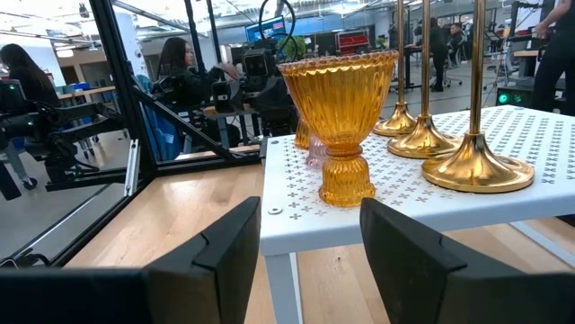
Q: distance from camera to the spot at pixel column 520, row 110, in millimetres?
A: 348
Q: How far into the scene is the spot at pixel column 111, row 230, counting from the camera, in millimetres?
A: 523
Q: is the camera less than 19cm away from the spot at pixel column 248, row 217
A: yes
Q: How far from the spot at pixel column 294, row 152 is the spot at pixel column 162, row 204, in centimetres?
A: 40.4
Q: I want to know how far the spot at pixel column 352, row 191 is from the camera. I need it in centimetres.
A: 18.6
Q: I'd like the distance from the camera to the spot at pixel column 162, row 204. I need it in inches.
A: 23.5
